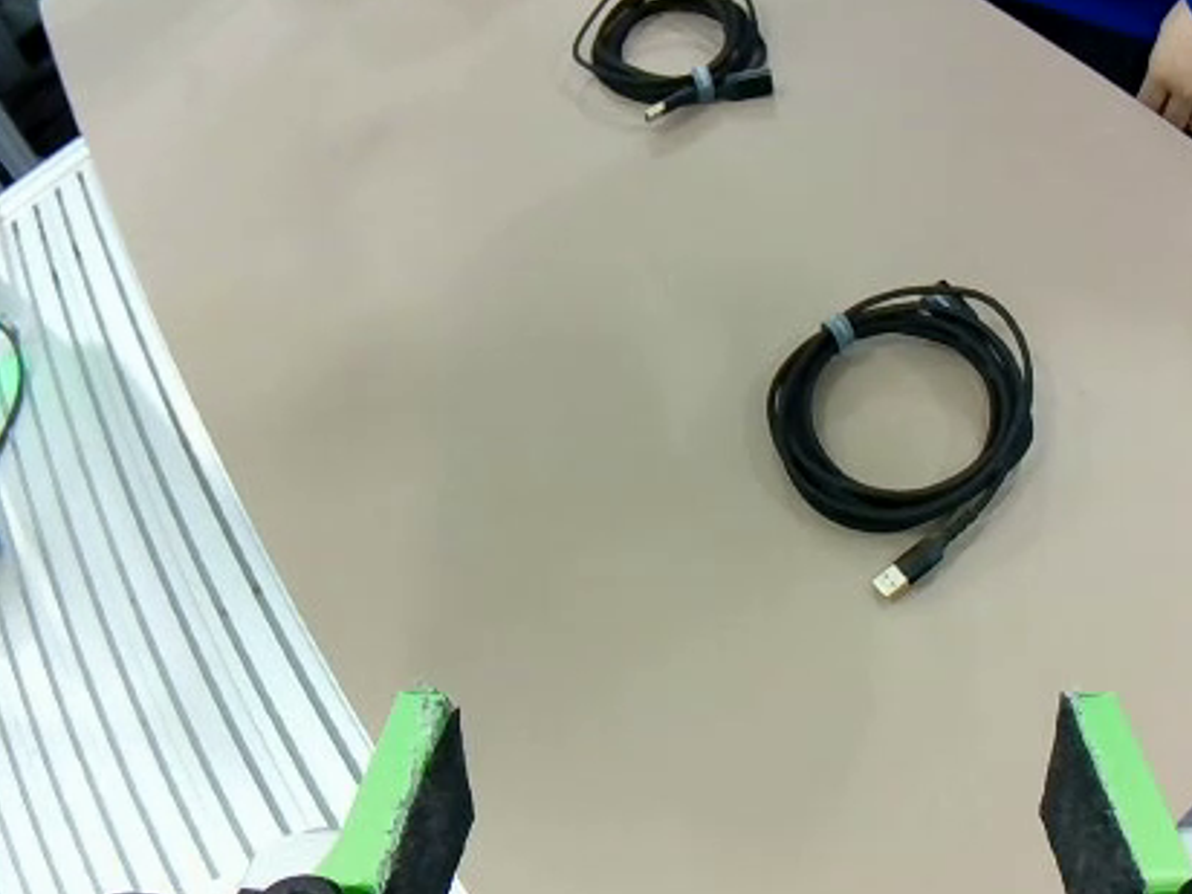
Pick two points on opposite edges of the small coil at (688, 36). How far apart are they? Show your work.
Actual span ~ 12.5 cm
Edge pixels: (577, 59), (756, 22)
Apparent span = sqrt((756 - 577)**2 + (59 - 22)**2) = 183 px
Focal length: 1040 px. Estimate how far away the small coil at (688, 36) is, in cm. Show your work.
Distance = focal length * actual span / apparent span = 1040 * 12.5 / 183 = 71.0 cm
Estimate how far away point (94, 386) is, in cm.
78.1
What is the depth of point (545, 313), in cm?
58.0
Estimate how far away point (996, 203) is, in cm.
59.7
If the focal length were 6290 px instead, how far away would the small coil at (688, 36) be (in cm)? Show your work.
Distance = focal length * actual span / apparent span = 6290 * 12.5 / 183 = 429.6 cm
